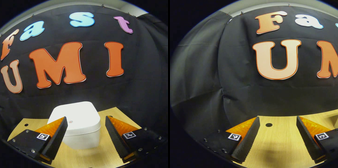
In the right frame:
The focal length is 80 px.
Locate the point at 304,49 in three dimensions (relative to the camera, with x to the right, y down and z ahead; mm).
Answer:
(322, -278, 371)

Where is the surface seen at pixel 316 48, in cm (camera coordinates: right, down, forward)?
(40.2, -30.1, 32.4)

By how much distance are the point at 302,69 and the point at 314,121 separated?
1.664ft

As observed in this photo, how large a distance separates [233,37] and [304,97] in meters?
0.81

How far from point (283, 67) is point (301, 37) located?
299mm

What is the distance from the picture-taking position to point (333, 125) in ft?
0.73

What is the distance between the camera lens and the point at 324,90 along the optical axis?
377 mm

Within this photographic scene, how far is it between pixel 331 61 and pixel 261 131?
81.0cm

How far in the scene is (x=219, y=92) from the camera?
52.8 cm

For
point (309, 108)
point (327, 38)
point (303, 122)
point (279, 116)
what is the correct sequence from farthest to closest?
1. point (279, 116)
2. point (309, 108)
3. point (327, 38)
4. point (303, 122)

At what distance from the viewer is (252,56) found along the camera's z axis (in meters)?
0.58

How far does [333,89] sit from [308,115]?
0.36 meters

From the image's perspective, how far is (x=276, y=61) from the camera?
492mm

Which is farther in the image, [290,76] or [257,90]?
[257,90]

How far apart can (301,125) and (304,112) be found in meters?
0.59

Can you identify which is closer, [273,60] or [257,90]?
[273,60]

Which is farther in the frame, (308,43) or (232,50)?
(232,50)

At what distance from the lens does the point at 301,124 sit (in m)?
0.09

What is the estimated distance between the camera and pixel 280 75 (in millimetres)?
491

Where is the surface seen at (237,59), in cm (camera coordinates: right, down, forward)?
(-14.2, -21.8, 57.2)

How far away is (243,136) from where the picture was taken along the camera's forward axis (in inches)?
3.23

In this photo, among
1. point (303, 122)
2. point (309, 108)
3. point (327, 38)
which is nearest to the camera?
point (303, 122)

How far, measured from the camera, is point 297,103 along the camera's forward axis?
1.654 feet
